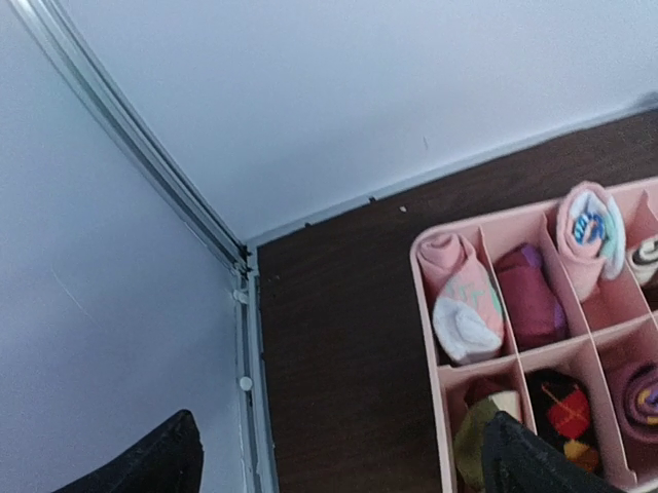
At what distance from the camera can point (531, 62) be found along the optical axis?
349 millimetres

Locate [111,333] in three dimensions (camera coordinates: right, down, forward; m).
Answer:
(-0.193, 0.065, 0.248)

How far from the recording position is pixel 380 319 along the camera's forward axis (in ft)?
1.145

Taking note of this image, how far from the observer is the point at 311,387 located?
0.329 m

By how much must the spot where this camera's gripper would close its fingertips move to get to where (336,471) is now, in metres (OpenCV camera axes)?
(-0.002, 0.140, 0.177)

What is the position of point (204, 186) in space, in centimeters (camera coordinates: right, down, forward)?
(-17.6, -9.2, 42.6)

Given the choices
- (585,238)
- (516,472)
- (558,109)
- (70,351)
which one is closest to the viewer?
(516,472)

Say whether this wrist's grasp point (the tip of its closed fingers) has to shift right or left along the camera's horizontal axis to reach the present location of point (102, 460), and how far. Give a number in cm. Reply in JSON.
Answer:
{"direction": "left", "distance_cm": 17.4}

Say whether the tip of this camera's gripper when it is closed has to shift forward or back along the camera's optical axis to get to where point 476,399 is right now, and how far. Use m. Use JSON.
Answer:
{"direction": "forward", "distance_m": 0.132}

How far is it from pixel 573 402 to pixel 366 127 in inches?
14.27

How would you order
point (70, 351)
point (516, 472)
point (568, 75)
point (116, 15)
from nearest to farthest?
point (516, 472) → point (70, 351) → point (116, 15) → point (568, 75)

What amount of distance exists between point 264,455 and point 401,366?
165 millimetres

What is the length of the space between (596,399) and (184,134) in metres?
0.479

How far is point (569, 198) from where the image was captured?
0.239 m

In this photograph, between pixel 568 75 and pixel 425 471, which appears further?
pixel 568 75

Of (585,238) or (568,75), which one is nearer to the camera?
(585,238)

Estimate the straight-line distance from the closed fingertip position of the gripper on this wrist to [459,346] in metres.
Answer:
0.170

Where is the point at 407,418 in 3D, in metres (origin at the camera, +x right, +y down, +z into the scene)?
(0.062, 0.143, 0.280)

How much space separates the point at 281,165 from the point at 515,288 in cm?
30.9

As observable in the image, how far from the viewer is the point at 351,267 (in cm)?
40.3

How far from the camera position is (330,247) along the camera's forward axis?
43.3 cm

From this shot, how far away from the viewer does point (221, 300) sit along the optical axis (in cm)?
46.2

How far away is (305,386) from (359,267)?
0.147 metres

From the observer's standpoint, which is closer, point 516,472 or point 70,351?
point 516,472

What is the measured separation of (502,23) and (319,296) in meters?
0.394

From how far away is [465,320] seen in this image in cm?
22.9

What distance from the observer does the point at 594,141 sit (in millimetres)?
383
